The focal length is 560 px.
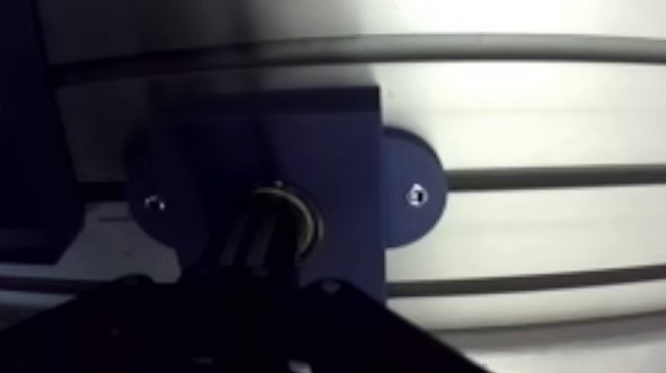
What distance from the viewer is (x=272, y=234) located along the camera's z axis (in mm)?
159

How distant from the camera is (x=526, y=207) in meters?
0.203

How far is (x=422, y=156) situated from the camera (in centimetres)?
18.6

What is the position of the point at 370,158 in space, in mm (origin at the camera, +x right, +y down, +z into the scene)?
(11, -9, 169)

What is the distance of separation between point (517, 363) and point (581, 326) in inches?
1.34

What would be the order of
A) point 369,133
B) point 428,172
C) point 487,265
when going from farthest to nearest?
point 487,265, point 428,172, point 369,133

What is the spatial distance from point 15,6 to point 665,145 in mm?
249

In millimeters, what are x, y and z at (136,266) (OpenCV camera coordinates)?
(-85, 35, 227)

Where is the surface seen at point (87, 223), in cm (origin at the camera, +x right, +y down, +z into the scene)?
(-10.5, 1.6, 21.9)

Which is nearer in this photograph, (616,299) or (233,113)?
(233,113)

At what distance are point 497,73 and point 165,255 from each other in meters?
0.148

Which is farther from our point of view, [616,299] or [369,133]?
[616,299]

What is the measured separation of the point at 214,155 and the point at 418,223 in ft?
0.246

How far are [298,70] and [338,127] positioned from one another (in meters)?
0.031

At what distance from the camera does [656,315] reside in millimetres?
225

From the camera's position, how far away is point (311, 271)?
0.190 m

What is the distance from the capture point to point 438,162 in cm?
18.8

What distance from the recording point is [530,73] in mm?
178

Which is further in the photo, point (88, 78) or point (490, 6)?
point (88, 78)

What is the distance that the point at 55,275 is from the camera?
236mm

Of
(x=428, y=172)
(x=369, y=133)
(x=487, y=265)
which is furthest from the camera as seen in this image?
(x=487, y=265)

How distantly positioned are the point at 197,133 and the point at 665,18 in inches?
6.50

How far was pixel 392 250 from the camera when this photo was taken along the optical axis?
0.216 m
